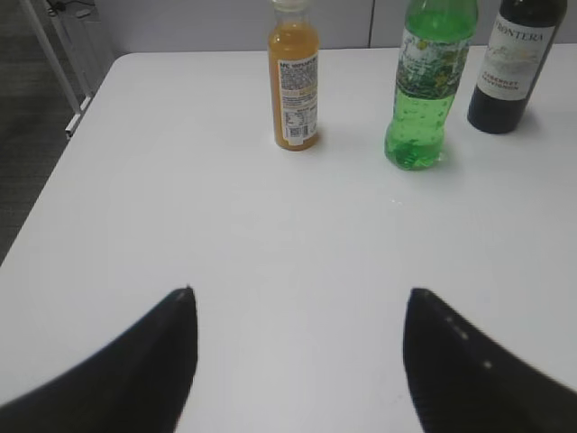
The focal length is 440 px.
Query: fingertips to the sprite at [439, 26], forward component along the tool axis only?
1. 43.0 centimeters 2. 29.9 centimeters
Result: 2. 29.9 centimeters
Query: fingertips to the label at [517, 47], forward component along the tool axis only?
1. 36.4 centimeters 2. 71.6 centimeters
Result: 1. 36.4 centimeters
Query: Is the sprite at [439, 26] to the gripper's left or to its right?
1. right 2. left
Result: 1. right
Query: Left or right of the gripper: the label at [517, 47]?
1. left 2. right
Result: 2. right
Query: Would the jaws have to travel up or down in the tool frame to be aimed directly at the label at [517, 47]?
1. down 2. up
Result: 2. up
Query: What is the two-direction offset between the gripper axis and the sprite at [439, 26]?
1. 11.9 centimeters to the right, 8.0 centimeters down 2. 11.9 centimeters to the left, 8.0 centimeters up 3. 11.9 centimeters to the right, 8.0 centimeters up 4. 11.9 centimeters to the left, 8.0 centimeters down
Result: 3. 11.9 centimeters to the right, 8.0 centimeters up
